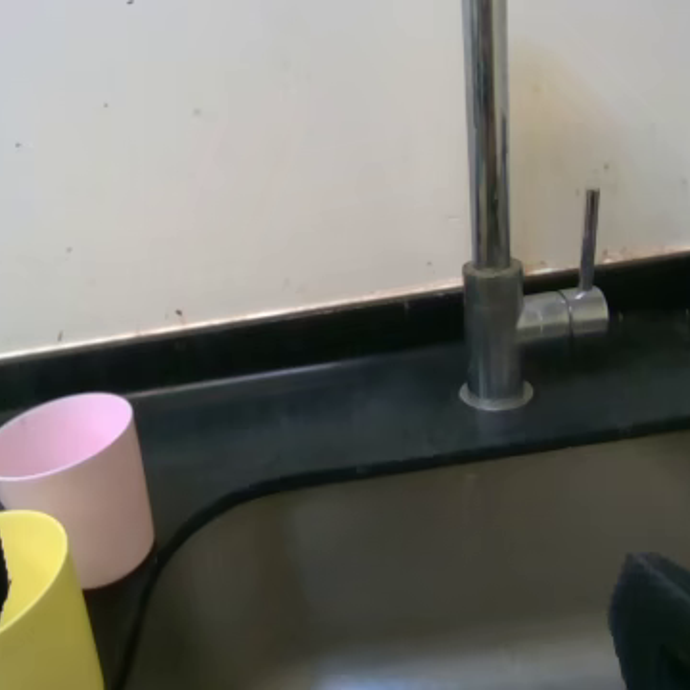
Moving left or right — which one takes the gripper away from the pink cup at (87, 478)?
right
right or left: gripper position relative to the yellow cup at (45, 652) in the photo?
right
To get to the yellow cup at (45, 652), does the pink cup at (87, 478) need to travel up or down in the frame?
down
